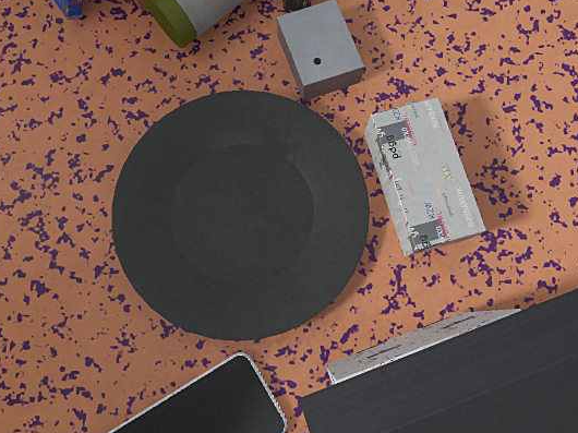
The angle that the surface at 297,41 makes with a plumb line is 90 deg.
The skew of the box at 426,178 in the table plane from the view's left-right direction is 74 deg.
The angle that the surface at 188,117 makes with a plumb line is 80 deg.
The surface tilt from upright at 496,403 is 45 deg.
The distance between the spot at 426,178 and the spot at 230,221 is 0.16 m.
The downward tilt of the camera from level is 77 deg.
